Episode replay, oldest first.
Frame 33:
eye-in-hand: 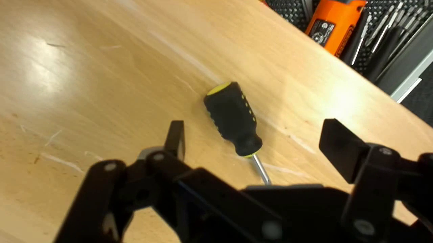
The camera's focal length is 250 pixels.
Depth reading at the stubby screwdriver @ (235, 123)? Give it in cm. 23.0
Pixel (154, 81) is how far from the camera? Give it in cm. 23.3
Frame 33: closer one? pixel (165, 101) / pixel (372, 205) pixel (372, 205)
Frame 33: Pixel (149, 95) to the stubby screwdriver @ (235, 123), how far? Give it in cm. 8.6
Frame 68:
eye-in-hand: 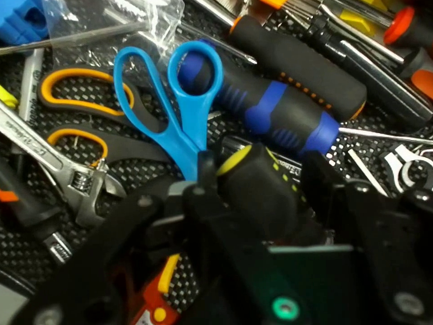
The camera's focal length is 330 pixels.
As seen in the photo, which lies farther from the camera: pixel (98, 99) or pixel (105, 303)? pixel (98, 99)
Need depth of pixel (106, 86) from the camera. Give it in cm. 30.2
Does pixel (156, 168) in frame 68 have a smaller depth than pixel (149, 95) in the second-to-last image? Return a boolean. false
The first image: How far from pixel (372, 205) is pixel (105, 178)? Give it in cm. 9.4
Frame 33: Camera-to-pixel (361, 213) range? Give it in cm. 7.4
